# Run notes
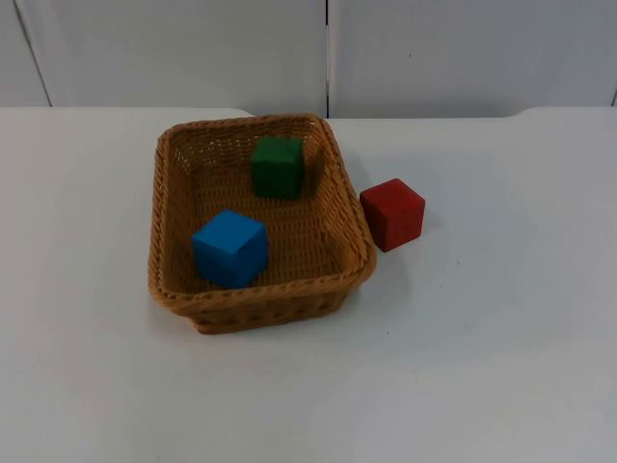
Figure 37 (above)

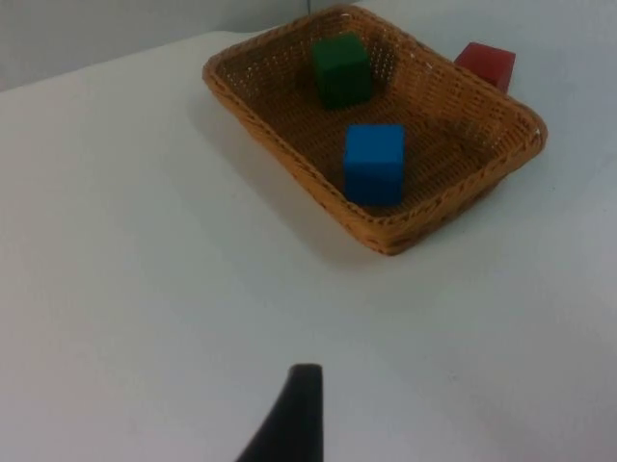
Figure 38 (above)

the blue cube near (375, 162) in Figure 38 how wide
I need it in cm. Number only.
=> 4.8
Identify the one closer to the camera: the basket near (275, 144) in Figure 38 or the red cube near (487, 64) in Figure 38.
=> basket
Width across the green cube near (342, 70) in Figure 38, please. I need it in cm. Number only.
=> 5.6
